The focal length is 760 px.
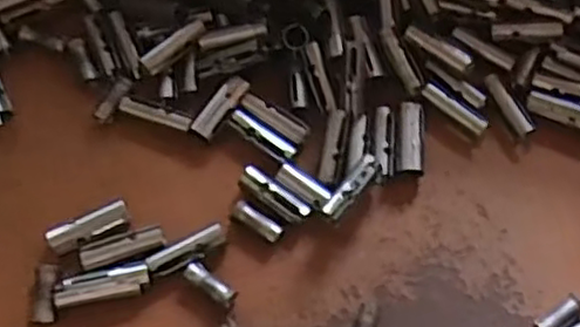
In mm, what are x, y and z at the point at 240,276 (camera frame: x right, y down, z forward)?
(-23, 52, 361)

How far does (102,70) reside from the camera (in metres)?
0.392

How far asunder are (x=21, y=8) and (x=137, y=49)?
0.216 feet

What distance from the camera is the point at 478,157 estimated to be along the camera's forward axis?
0.381 metres

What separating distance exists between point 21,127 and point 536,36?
26.5 centimetres

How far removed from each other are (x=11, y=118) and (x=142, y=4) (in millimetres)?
87

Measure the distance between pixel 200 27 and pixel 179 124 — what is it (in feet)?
0.166

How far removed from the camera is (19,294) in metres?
0.355

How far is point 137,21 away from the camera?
1.307 ft

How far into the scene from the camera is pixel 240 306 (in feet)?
1.167

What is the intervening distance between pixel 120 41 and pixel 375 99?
0.134m

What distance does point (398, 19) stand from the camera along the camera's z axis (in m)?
0.389

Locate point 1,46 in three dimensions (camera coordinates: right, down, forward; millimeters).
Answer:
(-146, -60, 396)

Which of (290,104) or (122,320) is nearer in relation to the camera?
(122,320)

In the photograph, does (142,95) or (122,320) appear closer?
(122,320)

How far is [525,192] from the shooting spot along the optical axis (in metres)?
0.374

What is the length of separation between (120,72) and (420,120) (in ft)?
0.504

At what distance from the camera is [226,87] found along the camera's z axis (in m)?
0.383

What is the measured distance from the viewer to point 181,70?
1.271ft

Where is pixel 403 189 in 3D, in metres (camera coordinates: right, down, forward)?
(0.056, 0.013, 0.374)
